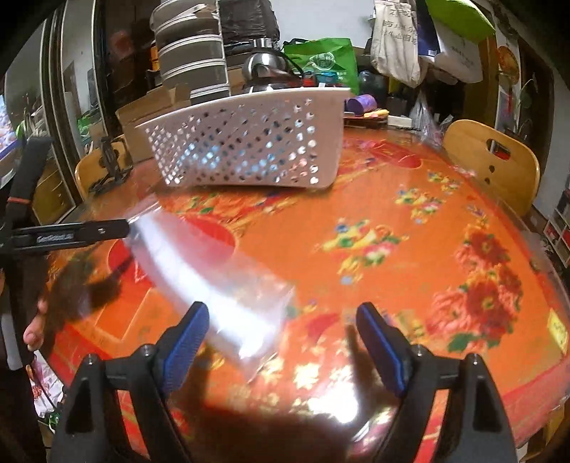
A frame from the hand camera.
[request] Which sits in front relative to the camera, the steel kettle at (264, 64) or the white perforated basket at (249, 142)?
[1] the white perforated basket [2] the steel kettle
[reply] 1
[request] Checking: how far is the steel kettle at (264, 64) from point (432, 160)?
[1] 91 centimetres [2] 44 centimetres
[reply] 2
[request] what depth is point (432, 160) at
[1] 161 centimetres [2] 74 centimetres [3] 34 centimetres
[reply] 3
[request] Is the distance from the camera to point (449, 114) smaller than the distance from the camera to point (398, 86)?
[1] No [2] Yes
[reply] 2
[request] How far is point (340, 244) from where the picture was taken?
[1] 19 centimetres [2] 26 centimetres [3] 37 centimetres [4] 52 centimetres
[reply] 1
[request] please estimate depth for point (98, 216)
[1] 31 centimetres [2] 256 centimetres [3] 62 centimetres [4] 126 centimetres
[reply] 1
